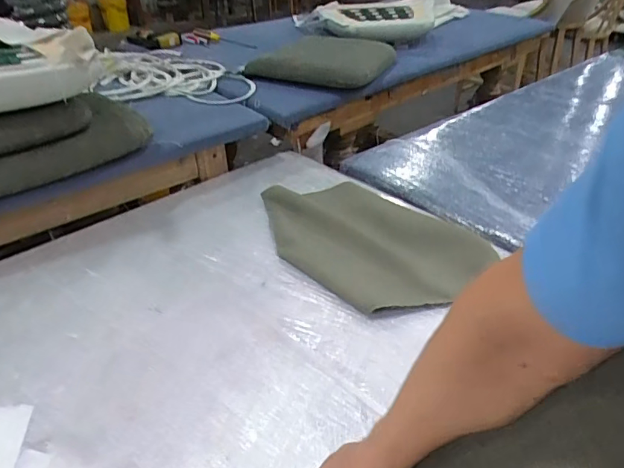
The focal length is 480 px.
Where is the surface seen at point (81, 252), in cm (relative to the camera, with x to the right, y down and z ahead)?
(-48.6, 4.0, 104.7)

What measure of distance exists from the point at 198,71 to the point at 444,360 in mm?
1415

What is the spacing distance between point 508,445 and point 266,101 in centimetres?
116.7

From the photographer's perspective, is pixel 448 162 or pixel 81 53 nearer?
pixel 81 53

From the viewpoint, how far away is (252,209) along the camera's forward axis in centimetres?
115.6

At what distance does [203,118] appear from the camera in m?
1.440

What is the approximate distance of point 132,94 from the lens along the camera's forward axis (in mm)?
1494

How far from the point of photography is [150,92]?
1.499 metres

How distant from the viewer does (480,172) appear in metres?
1.241

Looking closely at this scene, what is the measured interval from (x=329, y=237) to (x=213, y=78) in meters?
0.770

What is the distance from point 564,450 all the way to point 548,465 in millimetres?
19

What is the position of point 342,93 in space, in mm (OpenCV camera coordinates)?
(96, -432, 1470)

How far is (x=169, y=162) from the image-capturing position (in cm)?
122.5

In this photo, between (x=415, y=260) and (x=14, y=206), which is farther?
(x=14, y=206)

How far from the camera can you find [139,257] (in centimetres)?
102.7

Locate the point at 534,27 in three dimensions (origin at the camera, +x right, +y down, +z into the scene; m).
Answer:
(1.150, -1.067, 2.409)

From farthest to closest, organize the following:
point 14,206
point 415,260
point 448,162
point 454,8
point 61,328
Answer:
point 454,8
point 448,162
point 14,206
point 415,260
point 61,328

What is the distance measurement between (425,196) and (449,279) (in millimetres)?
321

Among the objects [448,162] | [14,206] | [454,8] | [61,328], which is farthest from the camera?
[454,8]

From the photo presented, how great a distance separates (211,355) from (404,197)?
2.070 ft

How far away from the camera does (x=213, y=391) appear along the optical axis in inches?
29.13

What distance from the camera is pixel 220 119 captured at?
141.1cm

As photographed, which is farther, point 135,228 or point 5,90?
point 135,228
